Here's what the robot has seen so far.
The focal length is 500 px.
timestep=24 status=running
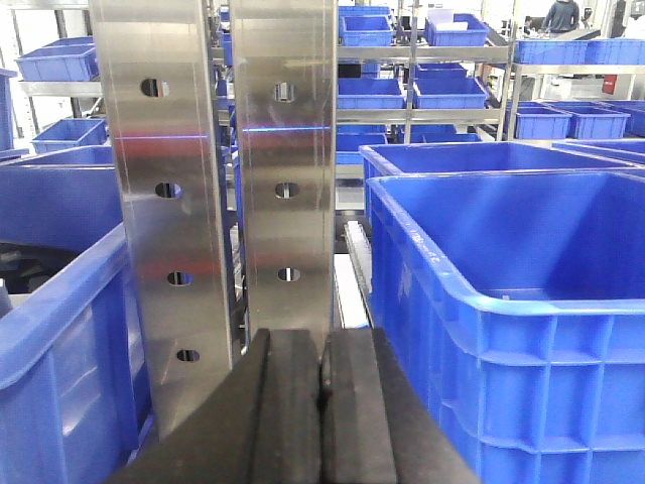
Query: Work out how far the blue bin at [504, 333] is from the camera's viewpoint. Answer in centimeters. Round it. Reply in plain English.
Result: About 25 cm.
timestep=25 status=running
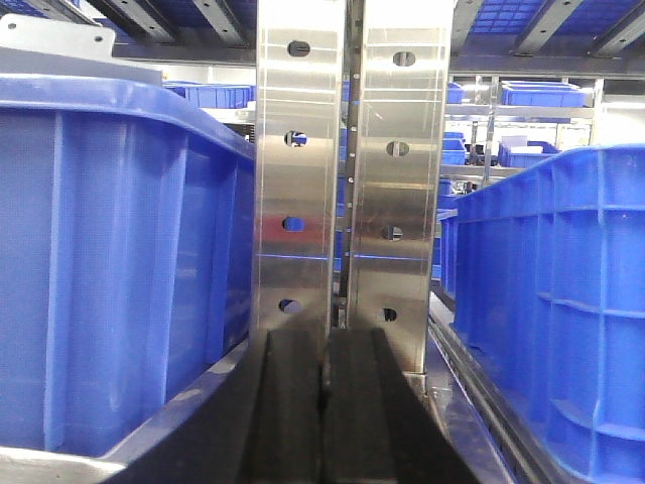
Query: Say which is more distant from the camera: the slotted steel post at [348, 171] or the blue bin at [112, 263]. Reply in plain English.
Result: The farther one is the slotted steel post.
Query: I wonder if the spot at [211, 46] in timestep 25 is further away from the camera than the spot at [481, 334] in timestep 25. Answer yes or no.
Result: Yes
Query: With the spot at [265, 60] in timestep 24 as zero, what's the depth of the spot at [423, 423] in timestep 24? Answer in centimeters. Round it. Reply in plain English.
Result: That's about -15 cm.
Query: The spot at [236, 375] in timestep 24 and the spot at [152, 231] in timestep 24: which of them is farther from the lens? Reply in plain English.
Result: The spot at [152, 231] in timestep 24, I'd say.
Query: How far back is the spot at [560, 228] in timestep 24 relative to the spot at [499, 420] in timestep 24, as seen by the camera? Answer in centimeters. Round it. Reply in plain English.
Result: That's about 39 cm.
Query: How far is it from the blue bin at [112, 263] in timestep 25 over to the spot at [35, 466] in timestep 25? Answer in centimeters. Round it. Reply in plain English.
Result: 9 cm or so.
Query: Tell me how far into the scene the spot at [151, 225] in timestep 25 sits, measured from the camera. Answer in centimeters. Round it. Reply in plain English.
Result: It's about 26 cm away.
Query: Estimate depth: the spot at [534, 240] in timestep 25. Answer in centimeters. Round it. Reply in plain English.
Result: That's 33 cm.
